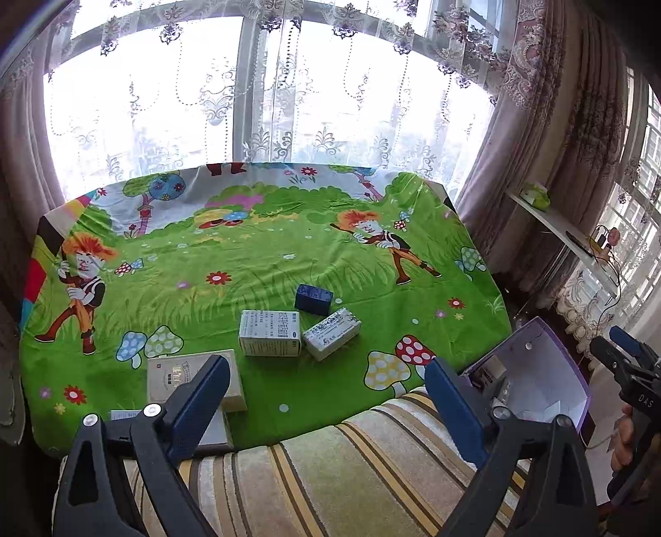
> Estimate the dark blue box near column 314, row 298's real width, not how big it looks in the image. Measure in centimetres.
Roughly 4.9 centimetres.
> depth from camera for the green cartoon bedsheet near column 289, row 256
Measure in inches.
Approximately 17.3 inches.
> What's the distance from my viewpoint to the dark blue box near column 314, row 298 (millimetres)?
340 millimetres or so.
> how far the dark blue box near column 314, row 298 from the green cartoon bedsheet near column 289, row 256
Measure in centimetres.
Roughly 13.0 centimetres.
